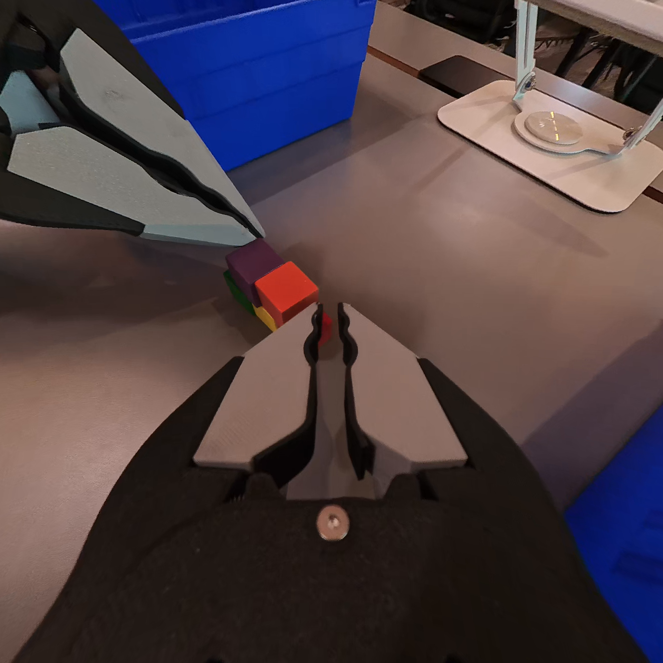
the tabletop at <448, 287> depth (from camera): 0.220 m
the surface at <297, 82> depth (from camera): 0.246 m
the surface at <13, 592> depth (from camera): 0.127 m
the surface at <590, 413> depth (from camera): 0.179 m
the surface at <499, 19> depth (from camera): 1.409 m
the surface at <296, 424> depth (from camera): 0.072 m
